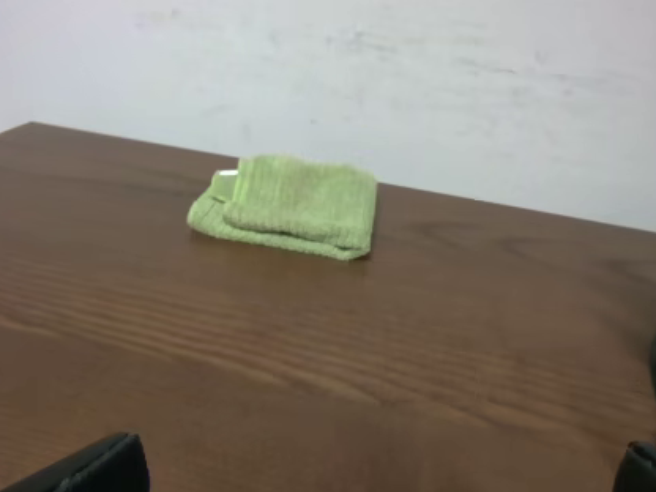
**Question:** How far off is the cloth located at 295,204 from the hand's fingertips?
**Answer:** Approximately 0.409 m

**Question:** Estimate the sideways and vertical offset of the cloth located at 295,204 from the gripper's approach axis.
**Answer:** 0.078 m left, then 0.074 m down

